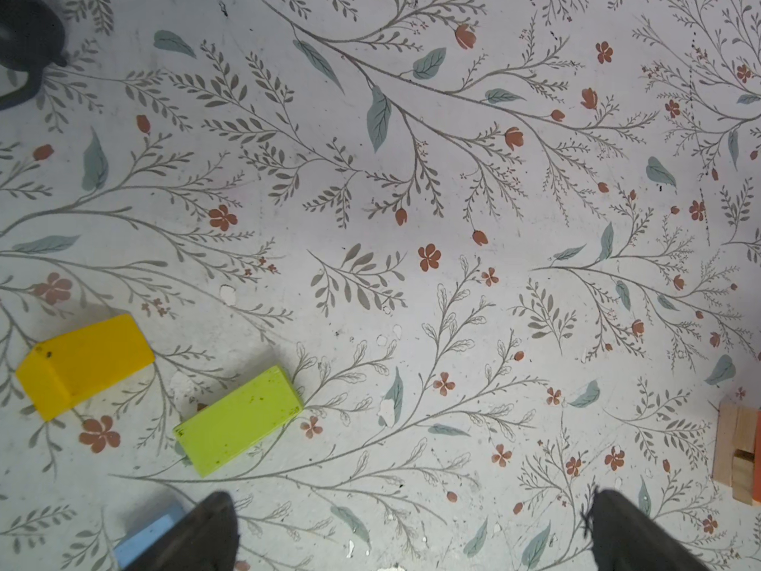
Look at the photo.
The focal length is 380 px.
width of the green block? 30 mm
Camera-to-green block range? 207 mm
